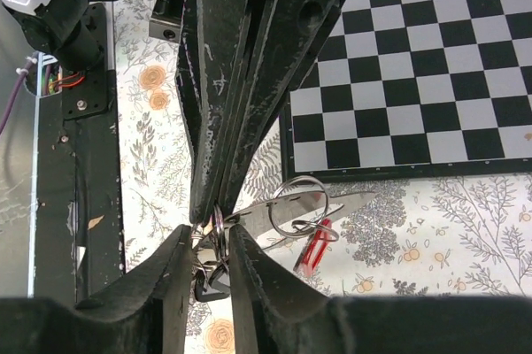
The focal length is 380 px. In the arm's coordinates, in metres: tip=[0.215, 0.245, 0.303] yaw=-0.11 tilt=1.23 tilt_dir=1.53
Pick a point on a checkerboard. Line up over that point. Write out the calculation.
Checkerboard: at (435, 95)
Where the gripper would land: (267, 290)
Offset right in the picture ≈ 0.202 m
Offset up in the picture ≈ 0.208 m
Picture right, in the arm's axes = (cos(yaw), sin(yaw)) = (cos(-0.11), sin(-0.11)) = (0.994, -0.110)
Picture up, in the arm's axes = (-sin(yaw), cos(yaw)) = (0.110, 0.994)
Move = offset right · picture right + offset up · picture up = 0.202 · (0.994, -0.110) + 0.208 · (0.110, 0.994) = (0.224, 0.185) m
Target = tip + move = (0.215, 0.245) + (0.224, 0.185) = (0.439, 0.430) m
Distance to move = √(0.224² + 0.185²) = 0.291 m
Lined up already (within 0.02 m)? 0.291 ≥ 0.02, so no
